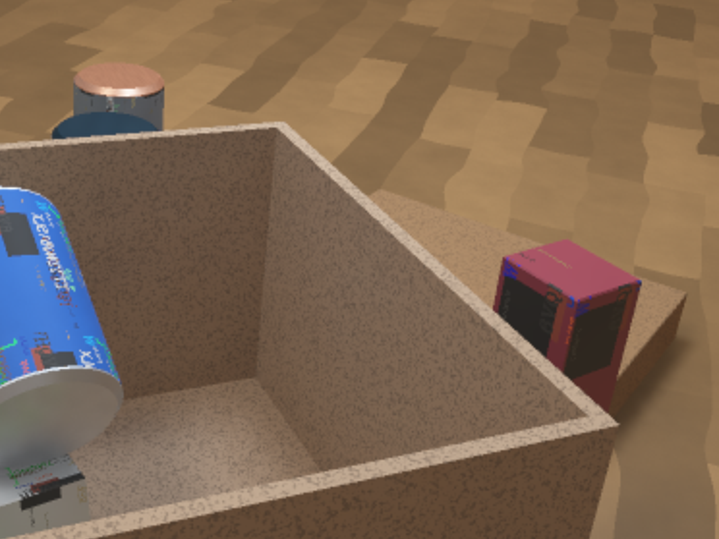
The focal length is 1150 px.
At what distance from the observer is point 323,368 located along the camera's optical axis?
618 mm

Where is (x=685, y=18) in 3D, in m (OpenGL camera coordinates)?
(0.455, 0.353, -1.639)

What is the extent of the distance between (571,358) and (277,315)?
0.726ft

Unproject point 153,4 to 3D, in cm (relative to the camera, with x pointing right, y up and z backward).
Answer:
(-26.1, 33.6, -143.4)

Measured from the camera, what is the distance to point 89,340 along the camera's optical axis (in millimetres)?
485

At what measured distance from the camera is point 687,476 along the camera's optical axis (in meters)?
0.68

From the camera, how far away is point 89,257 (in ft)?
2.03

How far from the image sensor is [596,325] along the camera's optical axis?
0.50m

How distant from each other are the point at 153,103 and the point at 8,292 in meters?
0.36

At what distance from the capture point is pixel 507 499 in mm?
406

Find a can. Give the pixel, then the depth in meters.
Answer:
(12, 329), 0.469 meters

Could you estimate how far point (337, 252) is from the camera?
586mm

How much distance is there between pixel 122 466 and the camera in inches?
24.43
